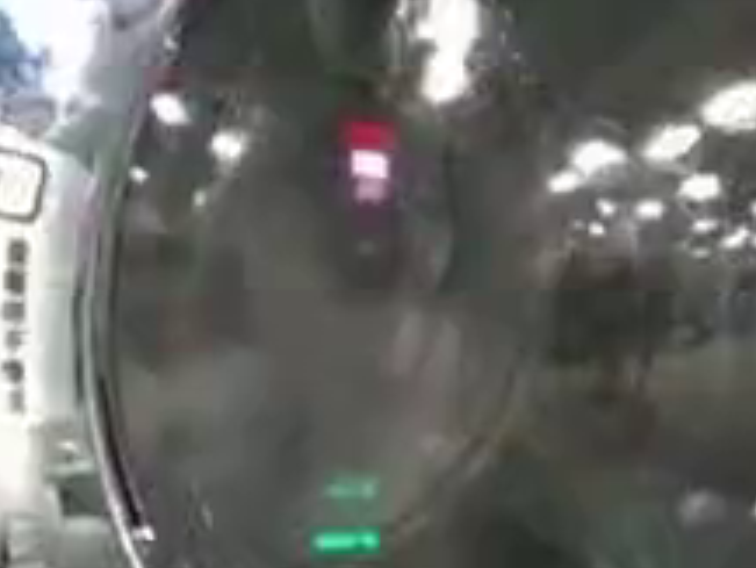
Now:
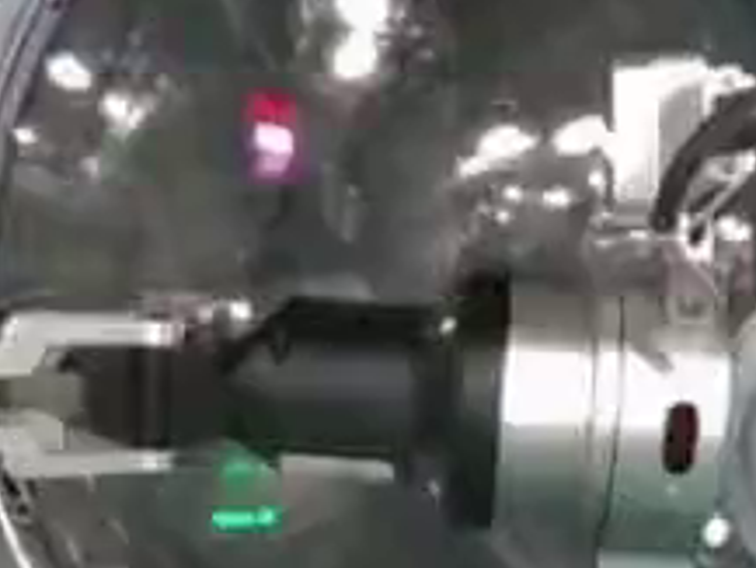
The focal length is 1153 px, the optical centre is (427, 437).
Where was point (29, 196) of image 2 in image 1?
[142, 233]
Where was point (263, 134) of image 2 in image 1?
[359, 161]
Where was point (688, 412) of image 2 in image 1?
moved
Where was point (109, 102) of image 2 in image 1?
[215, 139]
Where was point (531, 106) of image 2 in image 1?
[620, 117]
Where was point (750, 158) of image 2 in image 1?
out of view
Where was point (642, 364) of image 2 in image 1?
moved
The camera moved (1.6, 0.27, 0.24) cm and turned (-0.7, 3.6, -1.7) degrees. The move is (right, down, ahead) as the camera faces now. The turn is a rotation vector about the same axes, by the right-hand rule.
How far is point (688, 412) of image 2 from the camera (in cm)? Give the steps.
In image 1: it moved, so can't triangulate
Depth by eye ≈ 27.6 cm
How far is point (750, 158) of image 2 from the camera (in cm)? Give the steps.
In image 1: out of view, so can't triangulate
Depth by eye ≈ 53.3 cm
